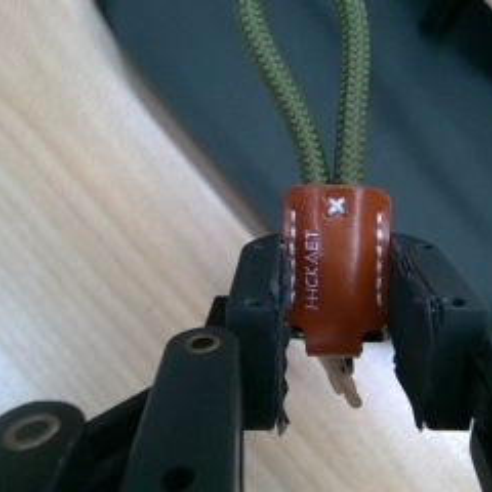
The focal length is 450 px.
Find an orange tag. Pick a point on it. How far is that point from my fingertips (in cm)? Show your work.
Where the fingertips would meet: pixel (333, 271), depth ≈ 11.2 cm
Orange tag: pixel (337, 214), depth ≈ 9.2 cm
Forward = object depth - fingertip depth = 9.2 - 11.2 = -2.0 cm
Right of the fingertips ≈ -0.1 cm
Down from the fingertips ≈ -1.3 cm
Straight-line distance = √(forward² + right² + down²) = √((-2.0)² + (-0.1)² + (-1.3)²) = 2.4 cm
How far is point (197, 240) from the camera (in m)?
0.22
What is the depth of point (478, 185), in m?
0.23
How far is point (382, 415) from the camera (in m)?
0.21
